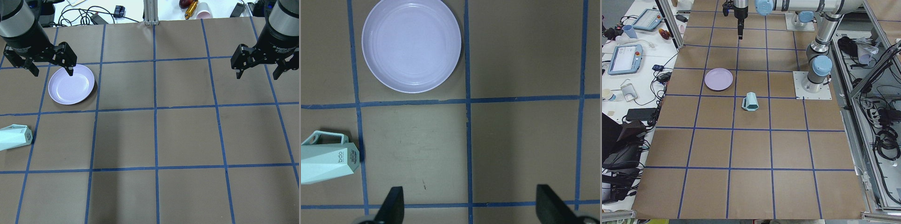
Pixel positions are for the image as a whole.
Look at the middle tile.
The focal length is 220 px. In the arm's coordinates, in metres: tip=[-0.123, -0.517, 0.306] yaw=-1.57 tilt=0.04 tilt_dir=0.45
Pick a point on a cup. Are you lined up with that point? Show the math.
Cup: at (329, 162)
Spot straight below the gripper: (461, 128)
Offset right in the image ≈ -0.259 m
Offset up in the image ≈ -0.055 m
Image right, in the arm's axes = (cos(yaw), sin(yaw)) = (cos(-1.57), sin(-1.57)) = (0.001, -1.000)
Image up, in the arm's axes = (-sin(yaw), cos(yaw)) = (1.000, 0.001)
Move = offset right × image right + offset up × image up = -0.259 × (0.001, -1.000) + (-0.055) × (1.000, 0.001) = (-0.055, 0.259) m
Goal = tip + move = (-0.123, -0.517) + (-0.055, 0.259) = (-0.178, -0.258) m
Distance to move = √((-0.055)² + 0.259²) = 0.265 m
Lined up (within 0.02 m)? 0.265 ≥ 0.02, so no
